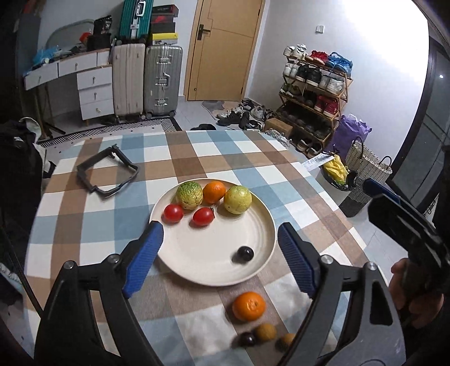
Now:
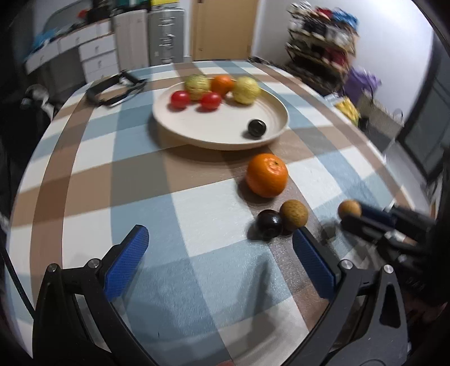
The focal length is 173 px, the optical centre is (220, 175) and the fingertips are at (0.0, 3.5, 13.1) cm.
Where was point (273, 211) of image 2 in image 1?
[250, 334]
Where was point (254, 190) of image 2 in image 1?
[238, 318]
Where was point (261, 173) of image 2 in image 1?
[243, 312]
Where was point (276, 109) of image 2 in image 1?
[265, 221]
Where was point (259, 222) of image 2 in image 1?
[240, 339]
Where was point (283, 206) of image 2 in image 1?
[258, 330]
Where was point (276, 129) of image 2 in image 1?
[263, 249]
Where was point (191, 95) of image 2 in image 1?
[185, 208]
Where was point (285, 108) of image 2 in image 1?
[273, 224]
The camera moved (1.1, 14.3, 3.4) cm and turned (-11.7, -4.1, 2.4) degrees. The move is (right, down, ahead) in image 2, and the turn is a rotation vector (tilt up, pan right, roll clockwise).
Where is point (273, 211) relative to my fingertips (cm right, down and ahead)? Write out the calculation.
Same point in image 1: (250, 334)
Lens distortion: too large to triangulate
Depth by eye ≈ 15.8 cm
Right of the camera ≈ 5.1 cm
Down from the camera ≈ 3.5 cm
From the fingertips = (right, down, depth) - fingertips = (5.1, 3.5, 15.8) - (0.0, 3.5, 13.1) = (5.1, 0.0, 2.7) cm
Between the fingers? no
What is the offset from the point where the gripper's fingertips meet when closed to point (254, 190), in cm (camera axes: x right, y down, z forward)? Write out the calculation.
Same point in image 1: (238, 318)
Lens distortion: too large to triangulate
Depth by eye ≈ 18.0 cm
Right of the camera ≈ 3.7 cm
Down from the camera ≈ 1.6 cm
From the fingertips = (right, down, depth) - fingertips = (3.7, 1.6, 18.0) - (0.0, 3.5, 13.1) = (3.7, -1.9, 4.9) cm
Between the fingers? no
